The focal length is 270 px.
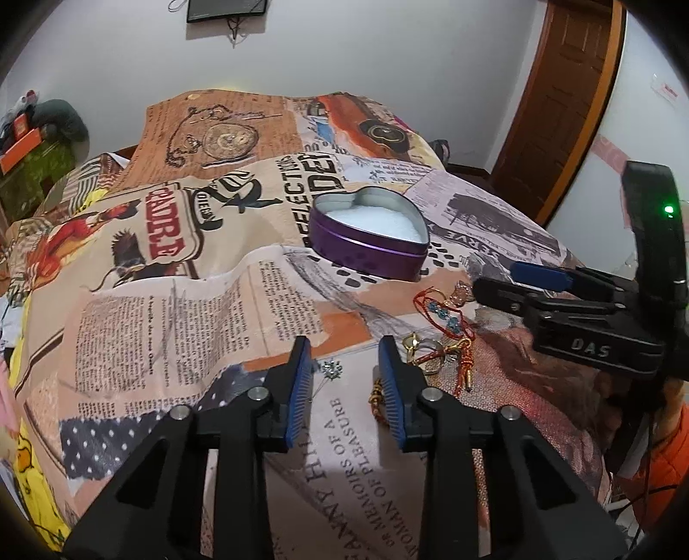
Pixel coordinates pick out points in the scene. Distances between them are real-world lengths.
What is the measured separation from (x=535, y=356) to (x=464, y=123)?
1.997 meters

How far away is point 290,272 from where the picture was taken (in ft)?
0.602

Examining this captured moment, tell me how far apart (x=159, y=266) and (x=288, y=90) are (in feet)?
4.570

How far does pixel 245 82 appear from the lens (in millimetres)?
1028

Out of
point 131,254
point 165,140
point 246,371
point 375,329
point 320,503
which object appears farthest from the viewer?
point 165,140

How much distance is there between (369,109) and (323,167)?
1.832ft

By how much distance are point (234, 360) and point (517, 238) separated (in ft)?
1.066

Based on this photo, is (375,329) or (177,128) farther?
(177,128)

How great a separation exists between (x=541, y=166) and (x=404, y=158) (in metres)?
1.525

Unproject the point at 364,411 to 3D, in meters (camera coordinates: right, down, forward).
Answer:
(0.010, 0.065, 0.118)

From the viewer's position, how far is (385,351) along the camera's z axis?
0.107 meters

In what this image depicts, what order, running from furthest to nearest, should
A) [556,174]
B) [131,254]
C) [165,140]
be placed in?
[556,174] → [165,140] → [131,254]

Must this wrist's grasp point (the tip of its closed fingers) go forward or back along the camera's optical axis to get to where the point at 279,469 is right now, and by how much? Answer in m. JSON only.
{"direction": "back", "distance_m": 0.038}

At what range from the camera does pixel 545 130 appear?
1247 millimetres

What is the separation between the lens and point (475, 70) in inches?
47.88

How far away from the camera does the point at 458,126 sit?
62.16 inches

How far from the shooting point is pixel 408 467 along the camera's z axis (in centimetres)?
9.3

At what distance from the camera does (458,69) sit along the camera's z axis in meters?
1.207

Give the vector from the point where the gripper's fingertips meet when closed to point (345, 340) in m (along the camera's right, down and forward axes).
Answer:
(0.000, 0.001, 0.020)

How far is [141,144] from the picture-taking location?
42.4 centimetres

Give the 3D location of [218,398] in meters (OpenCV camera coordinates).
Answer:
(-0.064, 0.061, 0.114)

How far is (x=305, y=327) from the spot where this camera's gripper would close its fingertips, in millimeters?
31

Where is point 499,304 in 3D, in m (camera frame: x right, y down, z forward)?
(0.096, 0.017, 0.144)

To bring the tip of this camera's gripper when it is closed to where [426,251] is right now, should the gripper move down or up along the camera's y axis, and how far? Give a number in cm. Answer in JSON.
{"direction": "up", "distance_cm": 5.4}

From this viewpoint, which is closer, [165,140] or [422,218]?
[422,218]

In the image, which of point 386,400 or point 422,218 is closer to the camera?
point 386,400

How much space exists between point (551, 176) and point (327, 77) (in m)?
1.584
